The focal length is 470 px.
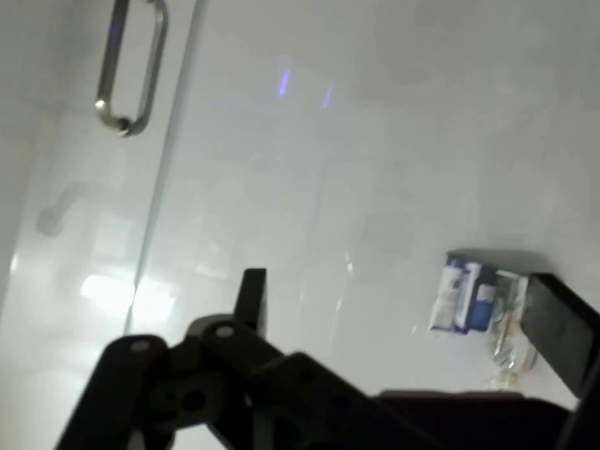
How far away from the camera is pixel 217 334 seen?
0.114 m

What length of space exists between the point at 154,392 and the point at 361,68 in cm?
138.7

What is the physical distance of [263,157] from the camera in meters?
1.465

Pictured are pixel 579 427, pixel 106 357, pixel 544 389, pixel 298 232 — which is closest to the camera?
pixel 579 427

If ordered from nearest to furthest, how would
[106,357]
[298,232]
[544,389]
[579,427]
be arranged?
[579,427]
[106,357]
[544,389]
[298,232]

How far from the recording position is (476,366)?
4.242 feet

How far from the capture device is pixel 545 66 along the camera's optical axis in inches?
47.83

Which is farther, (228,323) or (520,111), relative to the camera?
(520,111)

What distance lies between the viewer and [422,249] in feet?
4.413

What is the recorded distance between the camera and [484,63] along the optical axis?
1.285 meters

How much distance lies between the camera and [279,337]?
1.439m

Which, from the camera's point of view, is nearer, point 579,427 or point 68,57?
point 579,427

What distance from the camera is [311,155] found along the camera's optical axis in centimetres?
143.3

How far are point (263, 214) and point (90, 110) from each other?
2.150 feet

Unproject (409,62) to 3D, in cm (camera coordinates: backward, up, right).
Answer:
(-134.8, 46.4, 31.3)

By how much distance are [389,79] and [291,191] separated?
43.3cm

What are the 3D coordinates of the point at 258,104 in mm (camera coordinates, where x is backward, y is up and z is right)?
(-1447, 365, -127)

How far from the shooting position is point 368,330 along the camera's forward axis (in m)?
1.377

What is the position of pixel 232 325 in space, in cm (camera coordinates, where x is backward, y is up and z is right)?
(-11.6, -2.4, -1.7)

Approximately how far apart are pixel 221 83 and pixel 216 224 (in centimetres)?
43.2

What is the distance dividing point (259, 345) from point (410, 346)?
4.320 feet

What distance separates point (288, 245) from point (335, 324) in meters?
0.276

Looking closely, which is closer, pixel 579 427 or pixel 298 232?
pixel 579 427
